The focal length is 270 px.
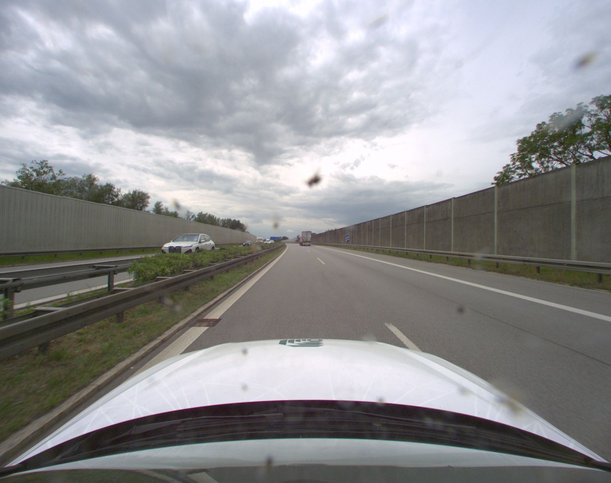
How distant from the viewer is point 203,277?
7210 mm

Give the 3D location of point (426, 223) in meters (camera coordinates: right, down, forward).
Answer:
(9.97, -1.51, 22.37)

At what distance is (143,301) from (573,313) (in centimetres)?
793

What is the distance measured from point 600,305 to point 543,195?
7919mm

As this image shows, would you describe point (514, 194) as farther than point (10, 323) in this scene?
Yes

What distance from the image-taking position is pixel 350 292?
7.70 m

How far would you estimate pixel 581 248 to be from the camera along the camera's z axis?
10.3m

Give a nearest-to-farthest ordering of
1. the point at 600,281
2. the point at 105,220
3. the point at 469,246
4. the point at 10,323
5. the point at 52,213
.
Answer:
the point at 10,323
the point at 600,281
the point at 469,246
the point at 52,213
the point at 105,220

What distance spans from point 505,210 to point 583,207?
12.5 feet

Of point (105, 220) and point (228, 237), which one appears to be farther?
point (228, 237)

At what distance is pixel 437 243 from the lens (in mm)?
20703

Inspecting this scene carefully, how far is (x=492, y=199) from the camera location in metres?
14.9

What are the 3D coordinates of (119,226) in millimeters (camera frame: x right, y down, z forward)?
(-18152, -1429, 25477)

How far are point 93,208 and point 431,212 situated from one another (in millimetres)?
28003

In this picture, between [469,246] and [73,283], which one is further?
[469,246]

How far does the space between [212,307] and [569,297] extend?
8499mm

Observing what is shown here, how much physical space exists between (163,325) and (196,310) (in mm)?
1185

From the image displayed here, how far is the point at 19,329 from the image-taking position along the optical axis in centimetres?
241

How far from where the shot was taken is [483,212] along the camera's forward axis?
1565cm

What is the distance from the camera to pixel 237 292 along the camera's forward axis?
7900 millimetres

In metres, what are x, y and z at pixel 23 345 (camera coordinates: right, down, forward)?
(-2.68, 0.98, 2.46)

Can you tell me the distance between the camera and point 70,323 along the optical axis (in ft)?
9.80

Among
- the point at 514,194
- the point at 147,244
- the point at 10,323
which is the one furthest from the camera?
the point at 147,244
